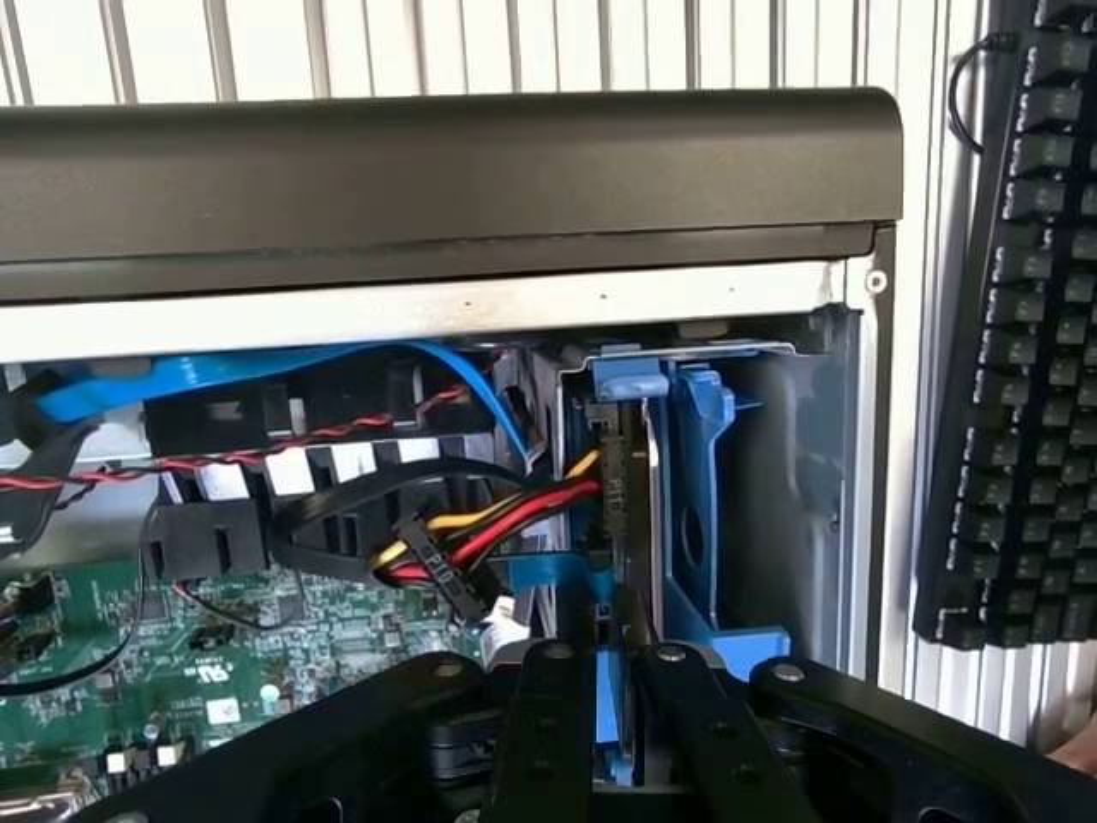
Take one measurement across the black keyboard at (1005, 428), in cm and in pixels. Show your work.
Actual size ≈ 28.4 cm
Edges: (1005, 55), (1005, 647)
Size in pixels = 647 - 55 = 592 px
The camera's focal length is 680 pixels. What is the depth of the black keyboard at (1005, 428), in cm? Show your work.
Distance = focal length * actual size / size in pixels = 680 * 28.4 / 592 = 32.6 cm
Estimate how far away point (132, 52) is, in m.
0.275
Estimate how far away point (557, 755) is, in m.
0.077
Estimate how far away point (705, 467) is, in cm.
19.5
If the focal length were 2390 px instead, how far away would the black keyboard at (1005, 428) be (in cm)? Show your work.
Distance = focal length * actual size / size in pixels = 2390 * 28.4 / 592 = 114.7 cm
